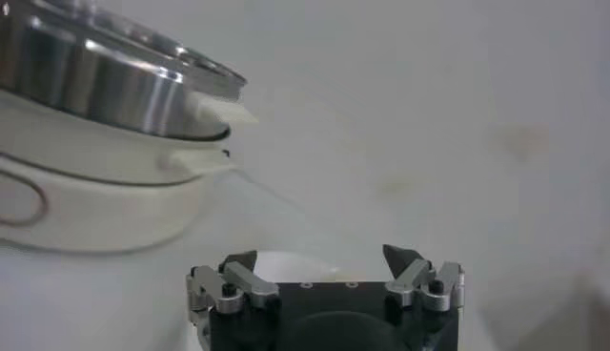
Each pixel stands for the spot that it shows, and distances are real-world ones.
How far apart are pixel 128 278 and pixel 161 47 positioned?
352 mm

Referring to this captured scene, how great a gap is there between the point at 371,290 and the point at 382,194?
499mm

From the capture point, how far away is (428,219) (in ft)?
2.06

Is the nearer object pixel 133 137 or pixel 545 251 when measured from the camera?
pixel 133 137

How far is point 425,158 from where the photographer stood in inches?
24.15

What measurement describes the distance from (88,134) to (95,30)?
84 mm

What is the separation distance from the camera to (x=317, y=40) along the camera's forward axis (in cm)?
63.5

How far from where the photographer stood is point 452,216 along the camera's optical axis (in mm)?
616

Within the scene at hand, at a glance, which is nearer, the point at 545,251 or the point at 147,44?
the point at 147,44

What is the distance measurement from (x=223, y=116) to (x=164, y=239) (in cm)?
18.4

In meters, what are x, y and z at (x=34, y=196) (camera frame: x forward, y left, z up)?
(0.281, 0.246, -0.016)

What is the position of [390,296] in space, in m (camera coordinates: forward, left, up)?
(0.153, -0.040, -0.057)

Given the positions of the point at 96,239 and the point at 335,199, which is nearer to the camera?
the point at 96,239

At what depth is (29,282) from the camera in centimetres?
27.6

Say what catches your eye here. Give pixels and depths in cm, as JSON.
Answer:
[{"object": "pale bun", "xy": [287, 266], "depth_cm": 43.5}]

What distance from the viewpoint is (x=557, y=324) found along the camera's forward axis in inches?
23.58

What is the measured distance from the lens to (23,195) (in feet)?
0.91

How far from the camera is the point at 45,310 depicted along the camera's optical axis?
0.853 ft
